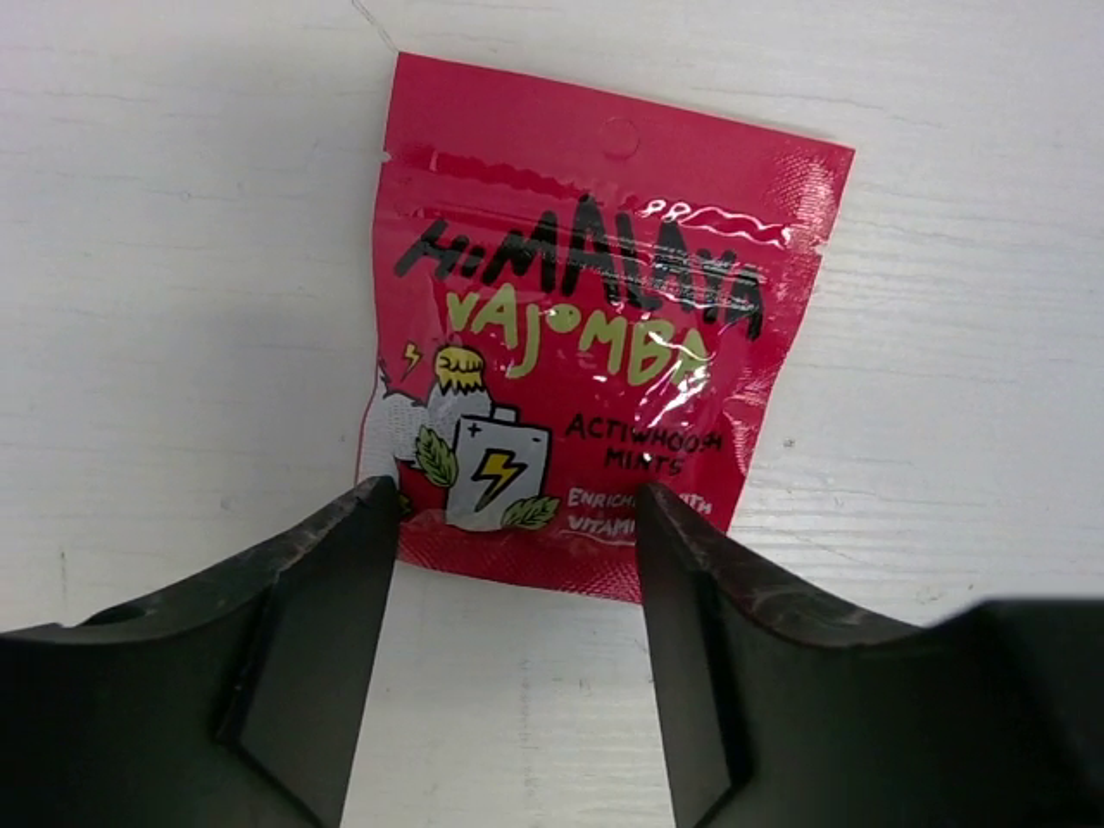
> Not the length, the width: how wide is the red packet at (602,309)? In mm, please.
77 millimeters
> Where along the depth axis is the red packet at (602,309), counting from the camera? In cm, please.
12.2 centimeters
